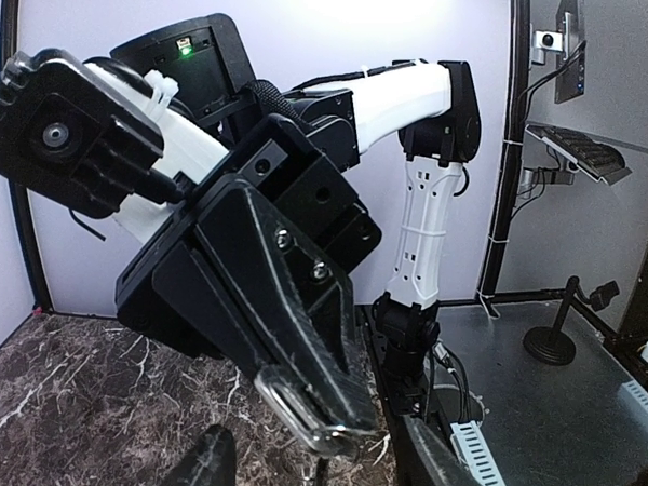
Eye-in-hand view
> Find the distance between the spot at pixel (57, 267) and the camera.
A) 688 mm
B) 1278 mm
A) 688 mm
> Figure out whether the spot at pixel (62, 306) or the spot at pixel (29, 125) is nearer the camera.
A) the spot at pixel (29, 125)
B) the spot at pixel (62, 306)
A) the spot at pixel (29, 125)
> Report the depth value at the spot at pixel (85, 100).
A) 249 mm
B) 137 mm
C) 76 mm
C) 76 mm
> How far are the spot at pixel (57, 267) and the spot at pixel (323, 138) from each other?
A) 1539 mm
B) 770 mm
B) 770 mm
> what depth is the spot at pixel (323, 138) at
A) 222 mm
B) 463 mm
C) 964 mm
A) 222 mm
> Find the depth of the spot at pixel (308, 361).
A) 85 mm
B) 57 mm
A) 85 mm
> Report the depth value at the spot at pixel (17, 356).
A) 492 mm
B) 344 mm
A) 492 mm
